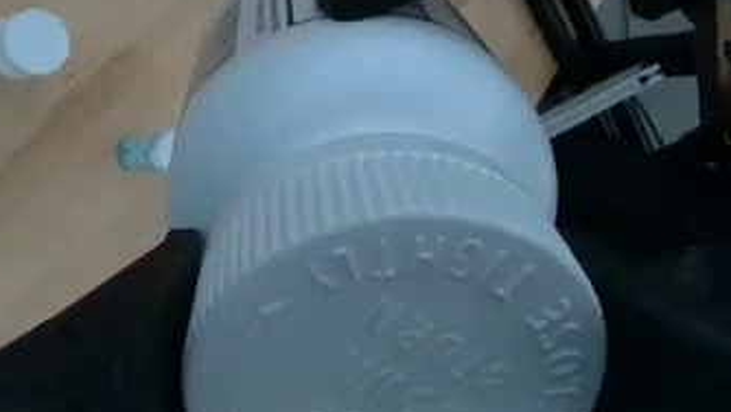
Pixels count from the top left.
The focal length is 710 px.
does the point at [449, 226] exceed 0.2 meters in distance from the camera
Nope
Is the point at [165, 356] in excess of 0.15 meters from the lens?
Nope
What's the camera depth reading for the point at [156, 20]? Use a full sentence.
Along the camera's viewing axis, the point at [156, 20] is 0.456 meters out.
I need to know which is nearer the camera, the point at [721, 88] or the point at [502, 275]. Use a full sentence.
Of the two, the point at [721, 88] and the point at [502, 275], the one nearest the camera is the point at [502, 275].
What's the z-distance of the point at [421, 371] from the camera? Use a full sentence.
The camera sees the point at [421, 371] at a depth of 0.085 meters.
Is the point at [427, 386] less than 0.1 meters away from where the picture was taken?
Yep
